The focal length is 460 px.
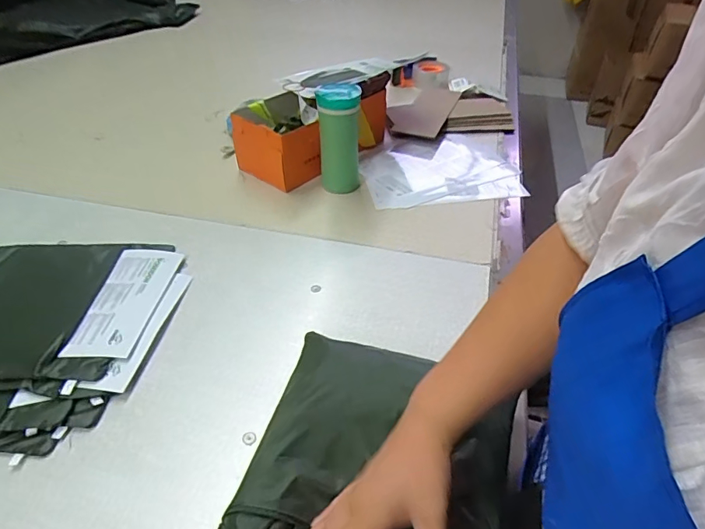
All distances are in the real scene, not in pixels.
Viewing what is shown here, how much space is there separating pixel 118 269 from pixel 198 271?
0.371 feet

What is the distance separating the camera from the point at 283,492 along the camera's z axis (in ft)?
1.311

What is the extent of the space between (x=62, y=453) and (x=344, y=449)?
0.305 metres

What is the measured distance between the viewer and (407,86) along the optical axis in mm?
1477

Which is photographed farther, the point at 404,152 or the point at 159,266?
the point at 404,152

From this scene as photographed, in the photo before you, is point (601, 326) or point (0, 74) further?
point (0, 74)

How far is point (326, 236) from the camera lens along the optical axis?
0.780 meters

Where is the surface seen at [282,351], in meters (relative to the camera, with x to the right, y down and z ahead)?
(-0.090, 0.112, 0.591)

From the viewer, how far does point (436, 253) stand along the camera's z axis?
757mm

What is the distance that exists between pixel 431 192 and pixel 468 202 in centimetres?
7.7

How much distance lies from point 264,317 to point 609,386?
496 mm

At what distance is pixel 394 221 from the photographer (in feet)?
2.722

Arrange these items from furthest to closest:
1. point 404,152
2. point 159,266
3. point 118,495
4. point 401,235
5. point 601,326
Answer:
point 404,152, point 401,235, point 159,266, point 118,495, point 601,326

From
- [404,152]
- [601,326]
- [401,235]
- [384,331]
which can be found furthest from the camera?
[404,152]

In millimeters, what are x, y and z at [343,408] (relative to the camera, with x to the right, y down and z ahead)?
(-9, 143, 453)

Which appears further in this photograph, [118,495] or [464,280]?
[464,280]

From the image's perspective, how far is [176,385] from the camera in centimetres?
54.8

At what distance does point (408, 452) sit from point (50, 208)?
75.8cm

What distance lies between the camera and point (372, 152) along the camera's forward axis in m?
1.054

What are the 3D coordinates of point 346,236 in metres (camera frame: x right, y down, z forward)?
(-0.010, -0.048, 0.777)

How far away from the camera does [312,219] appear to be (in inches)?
31.91

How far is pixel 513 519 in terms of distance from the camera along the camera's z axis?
1.328ft

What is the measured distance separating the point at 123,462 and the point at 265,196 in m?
0.524
